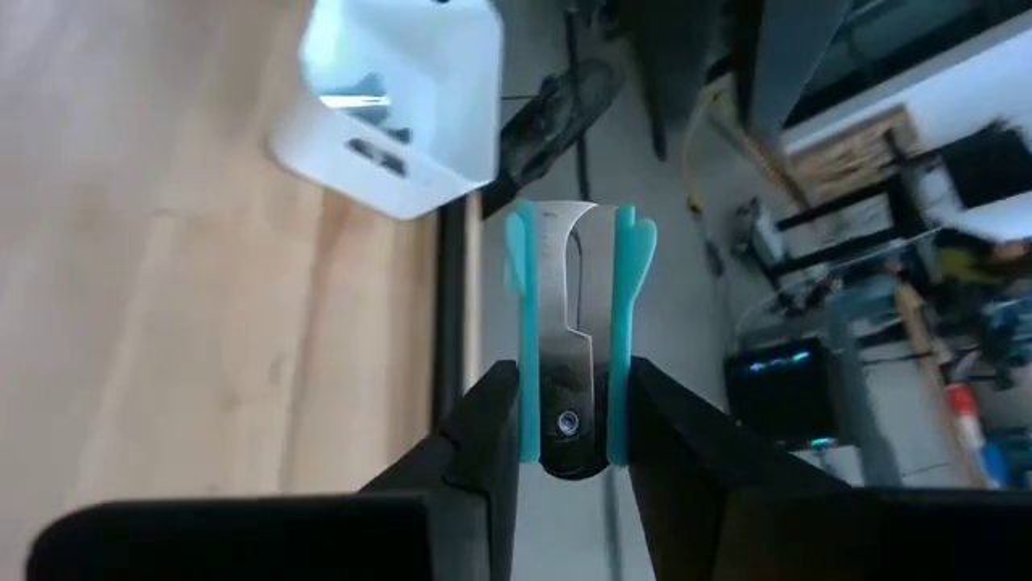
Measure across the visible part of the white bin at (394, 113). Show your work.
Actual size ≈ 15.5 cm
Edges: (287, 109), (499, 109)
Size in the image = 499 − 287 = 212 px
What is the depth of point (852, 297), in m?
2.934
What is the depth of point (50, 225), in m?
0.253
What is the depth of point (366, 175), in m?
0.357
